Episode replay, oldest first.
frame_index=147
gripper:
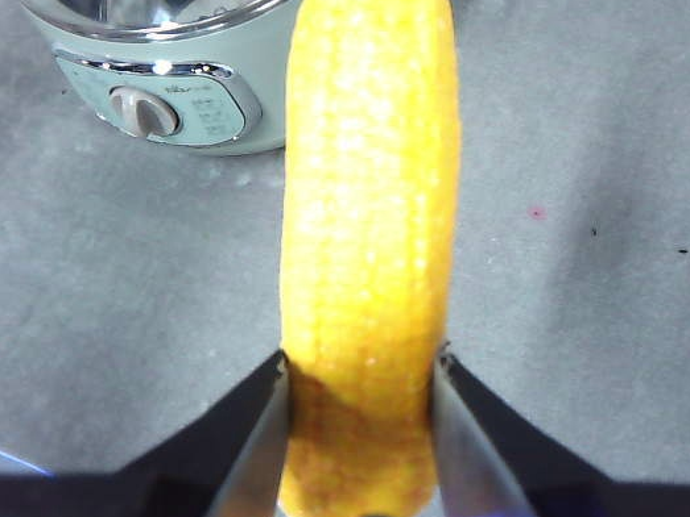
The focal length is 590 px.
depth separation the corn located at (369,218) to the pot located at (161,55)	202 millimeters.
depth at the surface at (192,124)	355 millimeters.
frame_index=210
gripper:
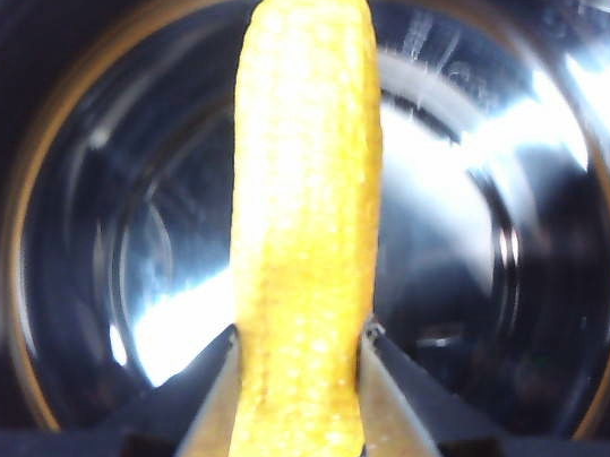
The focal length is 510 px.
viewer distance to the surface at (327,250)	113 millimeters.
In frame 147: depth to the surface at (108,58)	322 millimeters.
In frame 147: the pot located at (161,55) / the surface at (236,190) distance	124 millimeters.
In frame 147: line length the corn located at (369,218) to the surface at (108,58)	267 millimeters.
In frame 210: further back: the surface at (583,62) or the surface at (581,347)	The surface at (581,347).
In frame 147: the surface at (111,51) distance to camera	318 millimeters.
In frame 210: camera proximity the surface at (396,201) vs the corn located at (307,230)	The corn located at (307,230).
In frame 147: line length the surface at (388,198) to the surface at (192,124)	271 millimeters.
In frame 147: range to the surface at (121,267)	413 millimeters.
